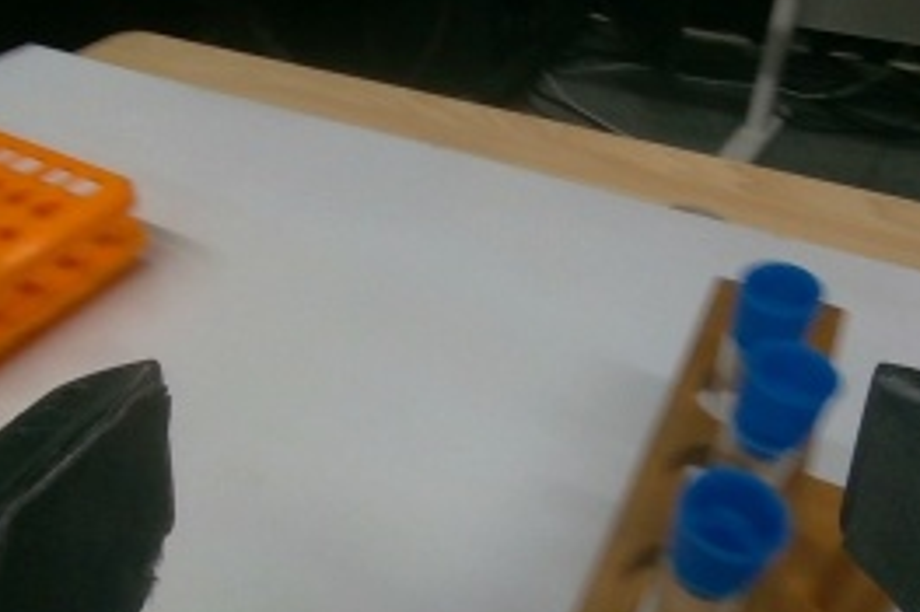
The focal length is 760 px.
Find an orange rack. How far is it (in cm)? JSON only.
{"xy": [5, 222], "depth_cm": 33.8}
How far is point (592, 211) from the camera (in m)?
0.397
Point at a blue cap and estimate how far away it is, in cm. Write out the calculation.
Pixel: (732, 526)
Edge pixels: (682, 581), (762, 484)
Apparent size = √((762 - 682)² + (581 - 484)²) = 126 px
Physical size ≈ 2.0 cm
Distance from the camera = focal length · physical size / apparent size = 760 · 2.0 / 126 = 12.1 cm
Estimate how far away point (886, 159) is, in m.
1.548
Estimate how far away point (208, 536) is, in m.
0.266
